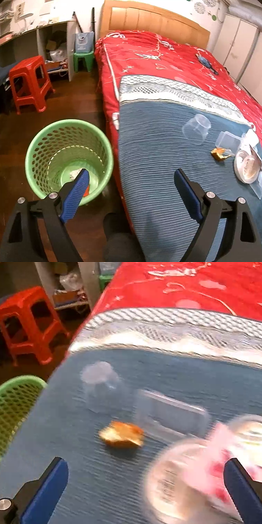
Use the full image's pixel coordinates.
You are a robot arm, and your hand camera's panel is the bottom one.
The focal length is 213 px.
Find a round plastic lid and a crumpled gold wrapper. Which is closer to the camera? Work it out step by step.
Round plastic lid: at (174, 489), depth ≈ 18.0 cm
Crumpled gold wrapper: at (122, 438), depth ≈ 23.9 cm
Depths: 18.0 < 23.9
Answer: round plastic lid
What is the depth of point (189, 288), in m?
0.560
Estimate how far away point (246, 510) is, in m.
0.077
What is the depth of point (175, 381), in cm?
31.5
